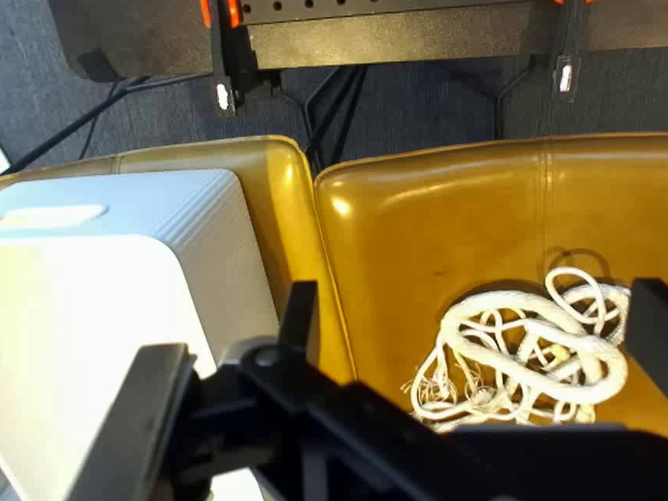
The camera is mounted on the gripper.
Report the depth value at the spot at pixel x=221, y=395.
Answer:
11.5 cm
Report the depth value at the spot at pixel x=292, y=34.
Answer:
48.0 cm
Report the depth value at the spot at pixel x=611, y=414.
Answer:
62.9 cm
Report the depth value at the spot at pixel x=33, y=121.
Answer:
144.8 cm
Report the depth value at the spot at pixel x=409, y=188.
Answer:
55.6 cm
Report the depth value at the spot at pixel x=84, y=351.
Answer:
54.9 cm
From where this photo was taken, how far away is the spot at pixel x=196, y=18?
Answer:
49.7 cm
How far apart are the spot at pixel x=196, y=18 and the spot at pixel x=33, y=121 in real space, point to point?
Answer:
113.9 cm
